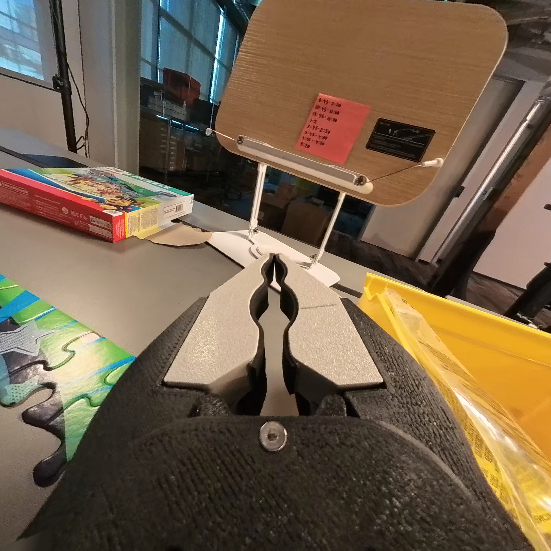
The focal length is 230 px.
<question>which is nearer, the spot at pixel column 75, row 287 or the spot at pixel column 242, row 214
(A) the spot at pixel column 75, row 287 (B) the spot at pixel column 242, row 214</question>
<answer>(A) the spot at pixel column 75, row 287</answer>
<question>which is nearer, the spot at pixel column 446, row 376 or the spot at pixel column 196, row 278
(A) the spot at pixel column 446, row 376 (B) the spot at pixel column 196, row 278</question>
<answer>(A) the spot at pixel column 446, row 376</answer>
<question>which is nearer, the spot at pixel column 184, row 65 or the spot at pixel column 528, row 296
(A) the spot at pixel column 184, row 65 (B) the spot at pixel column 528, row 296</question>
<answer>(B) the spot at pixel column 528, row 296</answer>
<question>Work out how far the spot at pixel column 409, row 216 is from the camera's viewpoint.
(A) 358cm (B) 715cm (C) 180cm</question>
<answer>(A) 358cm</answer>
